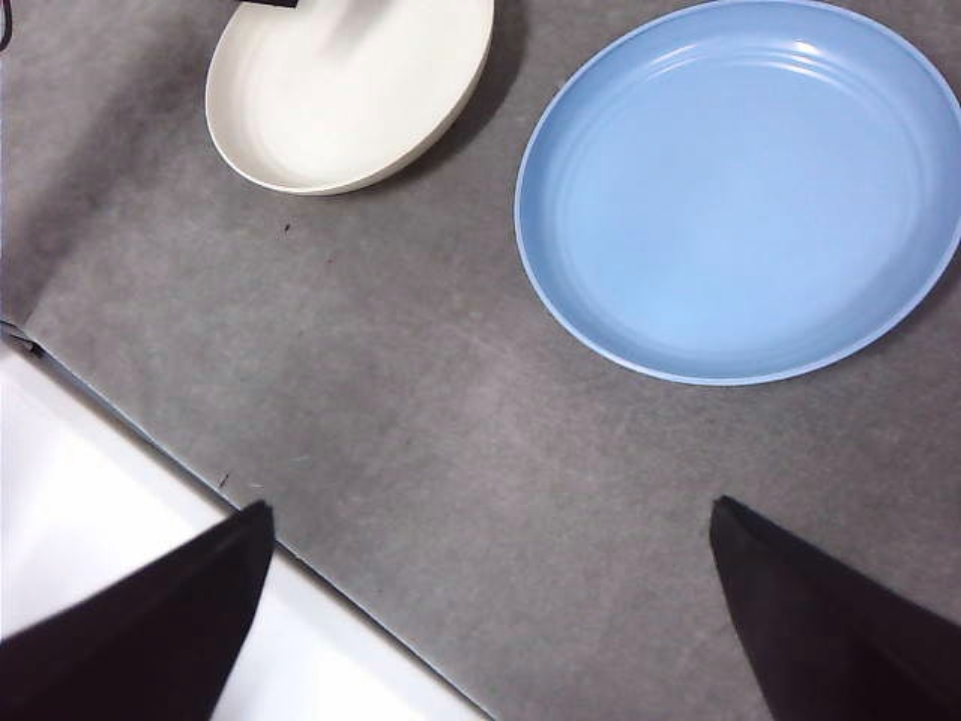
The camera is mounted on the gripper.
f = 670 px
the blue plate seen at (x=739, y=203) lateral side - Right
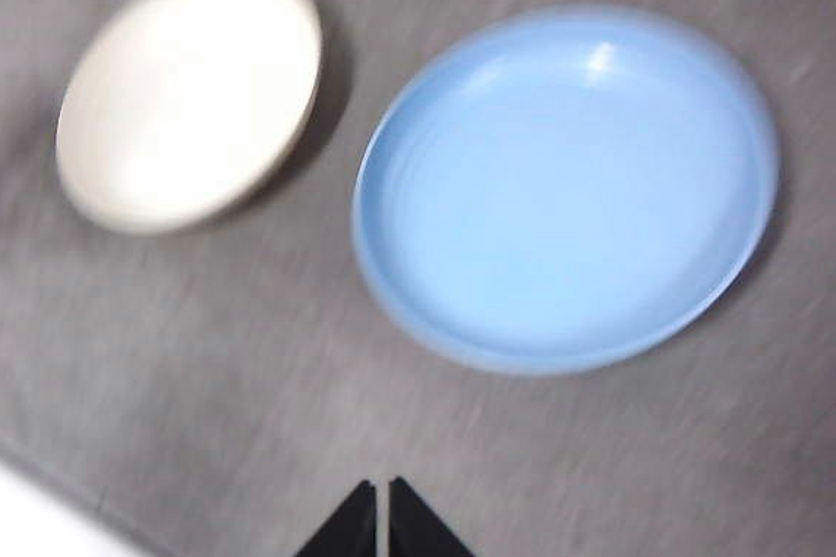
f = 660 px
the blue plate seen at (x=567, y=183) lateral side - Right
